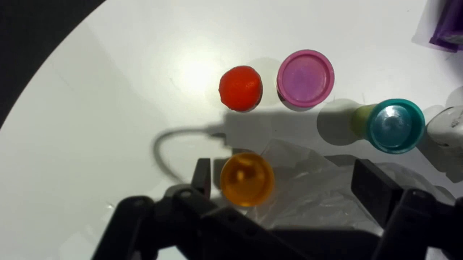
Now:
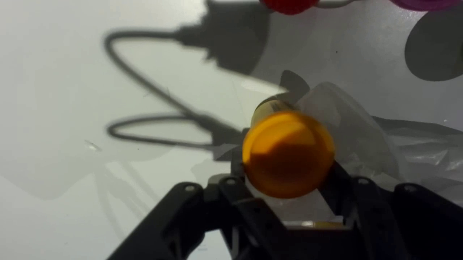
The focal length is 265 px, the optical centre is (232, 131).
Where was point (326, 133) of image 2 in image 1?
[270, 176]
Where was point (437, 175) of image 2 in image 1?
[364, 209]
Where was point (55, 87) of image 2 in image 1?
[94, 163]
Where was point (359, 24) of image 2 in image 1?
[289, 113]
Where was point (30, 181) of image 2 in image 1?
[61, 240]
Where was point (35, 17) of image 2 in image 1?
[89, 120]
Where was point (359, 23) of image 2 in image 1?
[289, 112]
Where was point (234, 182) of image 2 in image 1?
on the gripper
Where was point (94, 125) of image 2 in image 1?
[118, 189]
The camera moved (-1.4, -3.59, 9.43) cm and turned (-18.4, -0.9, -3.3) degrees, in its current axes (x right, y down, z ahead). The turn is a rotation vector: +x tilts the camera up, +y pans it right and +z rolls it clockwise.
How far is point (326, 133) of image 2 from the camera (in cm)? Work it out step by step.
In image 1: (270, 176)
Lens distortion: small
Corrected for the turn = (270, 176) rotated by (18.4, 0.9, 3.3) degrees = (274, 92)
Parallax in x = 274 − 326 = -52 px
Pixels from centre = 274 − 232 = 42 px
Depth = (focal length × move right − pixels from centre × move ahead) / parallax = (265 × (-1.4) − 42 × 9.43) / (-52) = (-371 − 396.06) / (-52) = -767.06 / (-52) = 14.8 cm
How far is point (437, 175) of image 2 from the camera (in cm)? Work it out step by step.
In image 1: (364, 209)
Lens distortion: small
Corrected for the turn = (364, 209) rotated by (18.4, 0.9, 3.3) degrees = (361, 129)
Parallax in x = 361 − 437 = -76 px
Pixels from centre = 361 − 232 = 129 px
Depth = (focal length × move right − pixels from centre × move ahead) / parallax = (265 × (-1.4) − 129 × 9.43) / (-76) = (-371 − 1216.47) / (-76) = -1587.47 / (-76) = 20.9 cm
